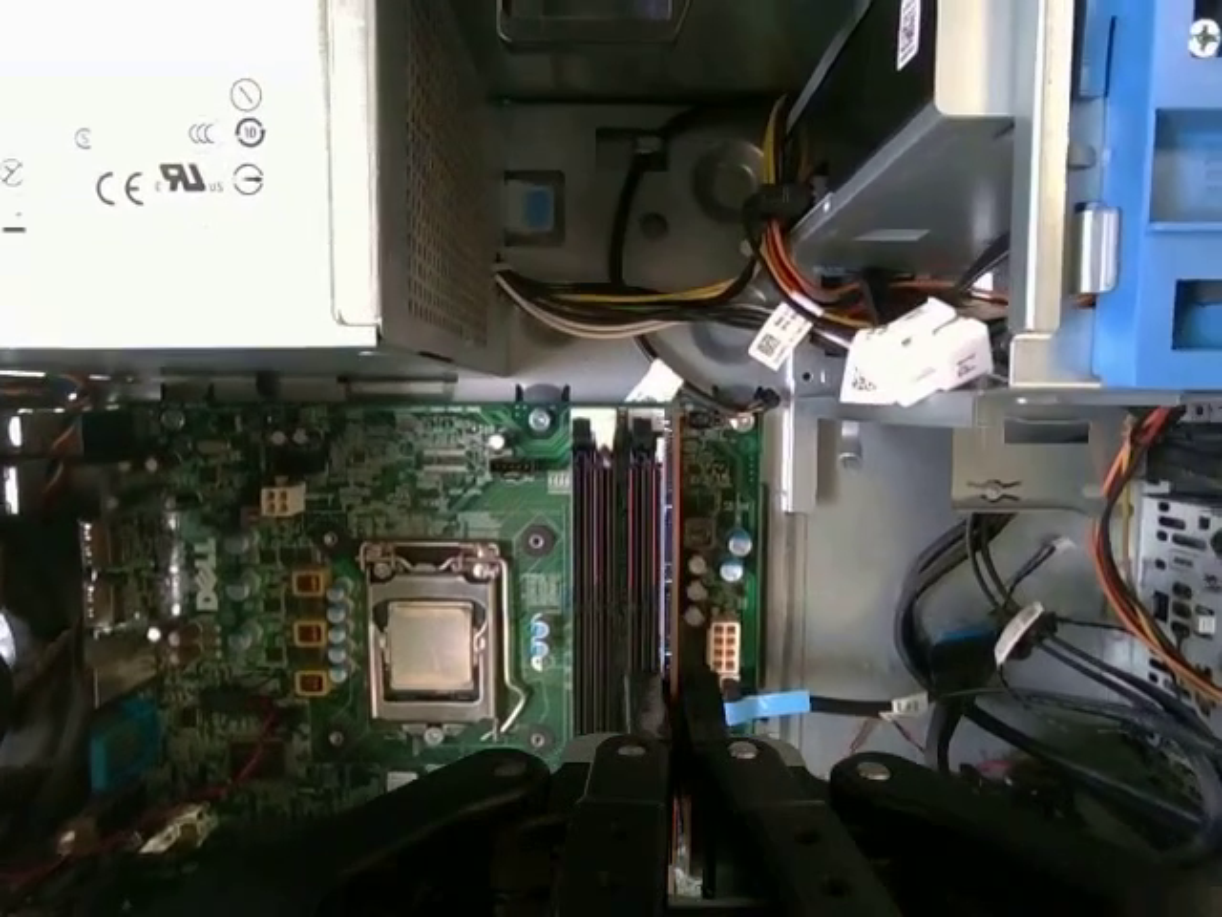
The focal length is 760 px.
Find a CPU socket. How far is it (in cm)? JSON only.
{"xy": [440, 593], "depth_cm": 27.1}
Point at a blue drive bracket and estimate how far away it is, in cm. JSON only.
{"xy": [1159, 86], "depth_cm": 11.2}
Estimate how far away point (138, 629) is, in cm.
27.6
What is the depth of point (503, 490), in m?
0.272
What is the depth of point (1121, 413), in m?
0.226
